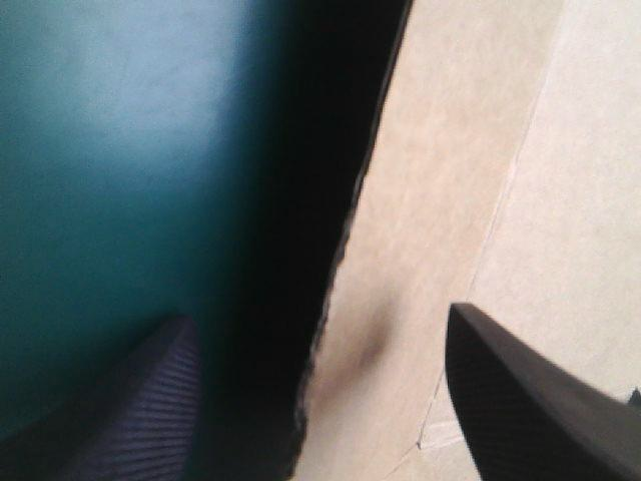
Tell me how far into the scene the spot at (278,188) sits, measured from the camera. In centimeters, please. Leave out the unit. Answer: 13
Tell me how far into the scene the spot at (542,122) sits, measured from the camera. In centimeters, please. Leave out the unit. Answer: 17
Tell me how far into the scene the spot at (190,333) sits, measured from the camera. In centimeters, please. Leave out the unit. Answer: 11
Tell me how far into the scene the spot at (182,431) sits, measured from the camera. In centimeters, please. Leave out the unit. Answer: 10
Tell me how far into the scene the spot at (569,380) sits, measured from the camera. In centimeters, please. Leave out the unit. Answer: 8
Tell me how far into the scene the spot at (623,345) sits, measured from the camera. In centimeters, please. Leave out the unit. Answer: 27
